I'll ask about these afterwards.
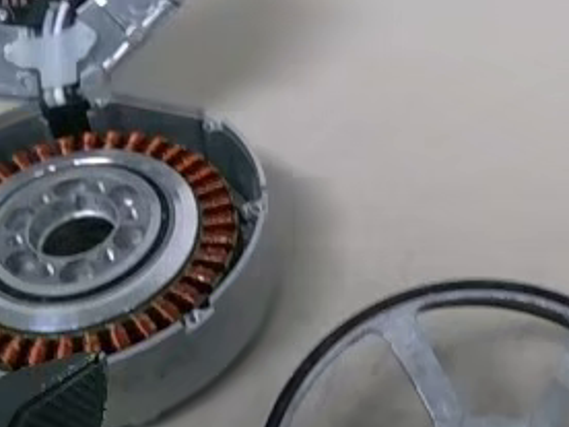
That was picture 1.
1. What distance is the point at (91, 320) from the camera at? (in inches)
7.0 inches.
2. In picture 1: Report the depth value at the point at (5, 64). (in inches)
8.7 inches.
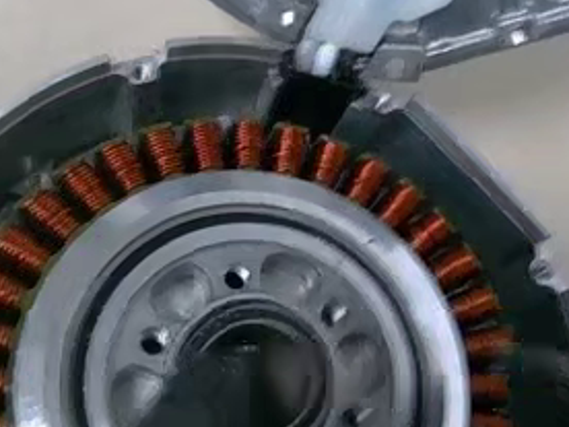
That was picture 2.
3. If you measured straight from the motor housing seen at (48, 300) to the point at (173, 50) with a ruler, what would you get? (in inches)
1.5 inches.
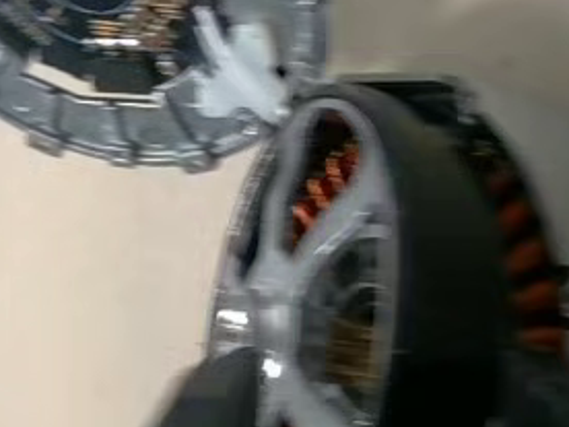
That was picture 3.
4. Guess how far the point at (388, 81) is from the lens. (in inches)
4.9 inches.
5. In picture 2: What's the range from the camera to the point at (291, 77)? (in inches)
4.7 inches.
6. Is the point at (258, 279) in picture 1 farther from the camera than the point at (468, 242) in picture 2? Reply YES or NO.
YES.
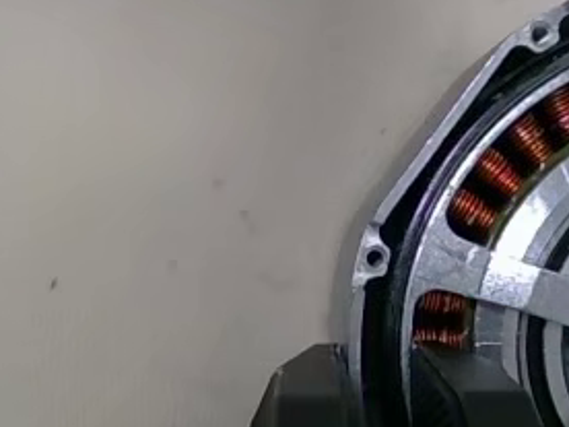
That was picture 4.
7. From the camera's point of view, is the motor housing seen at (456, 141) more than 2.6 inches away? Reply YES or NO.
YES.
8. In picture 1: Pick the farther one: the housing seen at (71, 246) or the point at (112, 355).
The housing seen at (71, 246).
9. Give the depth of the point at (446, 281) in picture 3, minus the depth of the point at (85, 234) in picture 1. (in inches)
-4.2 inches.
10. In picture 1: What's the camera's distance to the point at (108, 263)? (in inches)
7.4 inches.
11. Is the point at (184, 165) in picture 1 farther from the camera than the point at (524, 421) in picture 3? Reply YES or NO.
YES.
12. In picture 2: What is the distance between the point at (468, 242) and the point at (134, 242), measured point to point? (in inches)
2.0 inches.
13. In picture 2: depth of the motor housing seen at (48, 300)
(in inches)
4.1 inches.
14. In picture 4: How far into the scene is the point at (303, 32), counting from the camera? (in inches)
4.8 inches.
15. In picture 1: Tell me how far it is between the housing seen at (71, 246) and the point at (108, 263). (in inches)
0.6 inches.
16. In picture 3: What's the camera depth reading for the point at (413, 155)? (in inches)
4.1 inches.
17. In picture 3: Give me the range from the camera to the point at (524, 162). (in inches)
4.4 inches.
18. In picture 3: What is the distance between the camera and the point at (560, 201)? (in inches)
4.4 inches.
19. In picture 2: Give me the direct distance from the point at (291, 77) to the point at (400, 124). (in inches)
0.7 inches.
